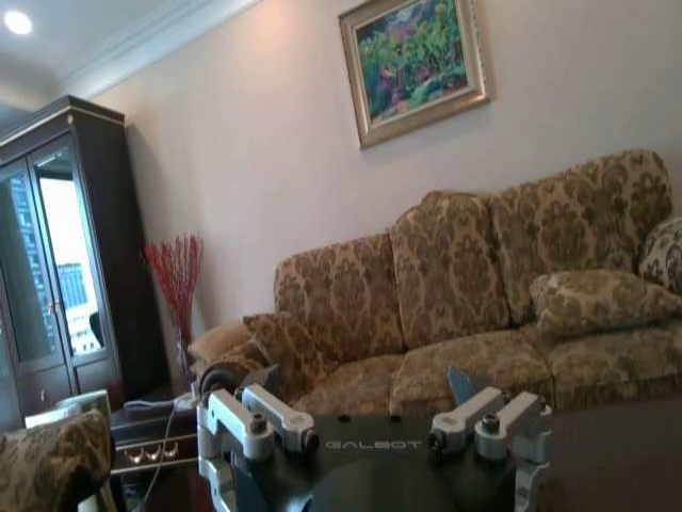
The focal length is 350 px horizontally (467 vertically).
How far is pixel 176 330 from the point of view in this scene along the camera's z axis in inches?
94.29

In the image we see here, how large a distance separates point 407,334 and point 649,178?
47.21 inches

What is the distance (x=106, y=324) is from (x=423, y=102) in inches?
90.70

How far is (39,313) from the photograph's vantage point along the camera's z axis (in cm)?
244.9

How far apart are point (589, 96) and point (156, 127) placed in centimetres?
284.6

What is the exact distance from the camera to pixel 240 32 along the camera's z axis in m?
2.381

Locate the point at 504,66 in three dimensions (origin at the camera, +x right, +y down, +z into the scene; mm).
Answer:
(916, -831, 1954)

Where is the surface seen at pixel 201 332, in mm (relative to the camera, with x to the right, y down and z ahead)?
(-1056, 392, 2586)

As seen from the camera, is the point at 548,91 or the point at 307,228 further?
the point at 307,228

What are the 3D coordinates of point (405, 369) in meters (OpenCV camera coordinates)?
(0.265, 0.342, 1.475)

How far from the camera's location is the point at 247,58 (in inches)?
93.52

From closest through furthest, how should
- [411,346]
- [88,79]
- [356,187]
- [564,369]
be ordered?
[564,369], [411,346], [356,187], [88,79]

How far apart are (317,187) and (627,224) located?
5.410ft

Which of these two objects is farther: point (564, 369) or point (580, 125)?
point (580, 125)

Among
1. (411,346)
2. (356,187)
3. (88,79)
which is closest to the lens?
(411,346)

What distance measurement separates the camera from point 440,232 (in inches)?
71.44

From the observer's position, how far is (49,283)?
239.5cm

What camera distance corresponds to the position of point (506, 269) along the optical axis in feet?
5.571

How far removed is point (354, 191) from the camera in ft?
7.308

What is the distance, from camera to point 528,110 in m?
1.930

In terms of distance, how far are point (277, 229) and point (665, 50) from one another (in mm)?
2263

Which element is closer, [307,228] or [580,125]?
[580,125]

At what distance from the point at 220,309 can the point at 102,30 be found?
1746mm
